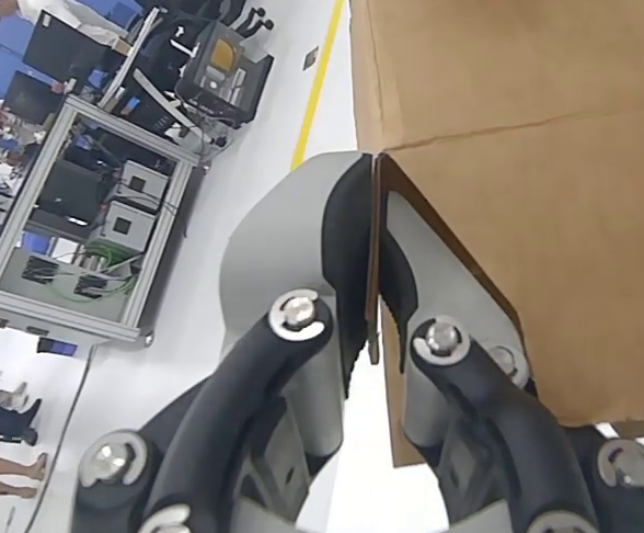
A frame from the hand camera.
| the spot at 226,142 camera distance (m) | 3.3 |
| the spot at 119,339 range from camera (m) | 3.1 |
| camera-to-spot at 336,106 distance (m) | 2.3 |
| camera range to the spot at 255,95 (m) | 3.1 |
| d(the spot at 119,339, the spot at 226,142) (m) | 1.3 |
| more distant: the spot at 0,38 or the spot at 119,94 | spot at 0,38 |
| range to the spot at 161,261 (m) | 3.5 |
